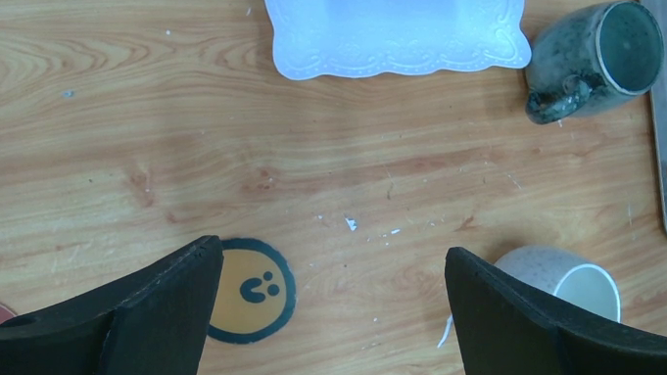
[request] Figure out whether the smiley coaster at pixel (256, 288) lies left or right of the hand. Answer in JSON.
[reply] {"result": "left"}
[request] how far ahead of the gripper tips is the smiley coaster at pixel (256, 288) along its axis
Use metres. Answer in JSON.
[reply] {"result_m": 0.078}
